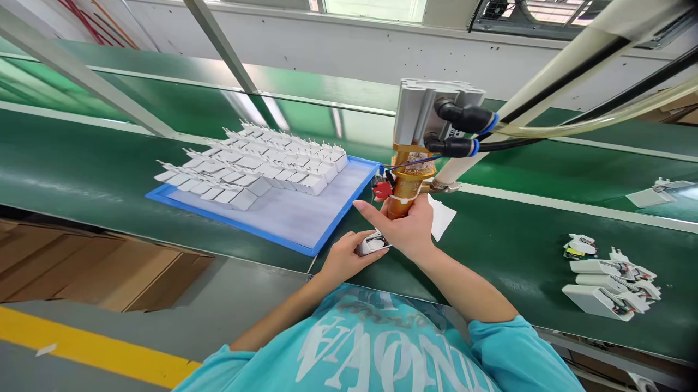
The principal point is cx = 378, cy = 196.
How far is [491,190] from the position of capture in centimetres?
46.9

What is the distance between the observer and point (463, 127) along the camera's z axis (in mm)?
75

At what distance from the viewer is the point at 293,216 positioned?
0.418 m

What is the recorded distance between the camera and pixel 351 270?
0.936 feet

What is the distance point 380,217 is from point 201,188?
0.440 meters

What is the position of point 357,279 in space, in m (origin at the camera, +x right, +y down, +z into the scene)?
(-0.043, 0.222, 0.343)

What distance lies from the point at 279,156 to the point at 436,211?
0.455 meters

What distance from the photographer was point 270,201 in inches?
16.95

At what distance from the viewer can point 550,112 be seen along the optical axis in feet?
2.988

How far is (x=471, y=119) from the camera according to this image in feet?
0.231

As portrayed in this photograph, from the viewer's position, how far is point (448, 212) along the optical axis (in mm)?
443

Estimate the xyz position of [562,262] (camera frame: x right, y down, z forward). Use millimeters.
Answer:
(415, 200, 385)

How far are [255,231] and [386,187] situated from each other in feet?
1.167

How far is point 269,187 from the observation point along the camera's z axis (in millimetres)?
452

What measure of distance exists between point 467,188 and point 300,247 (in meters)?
0.445

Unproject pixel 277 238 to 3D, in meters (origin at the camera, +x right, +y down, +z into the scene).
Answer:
(-0.210, 0.117, 0.353)
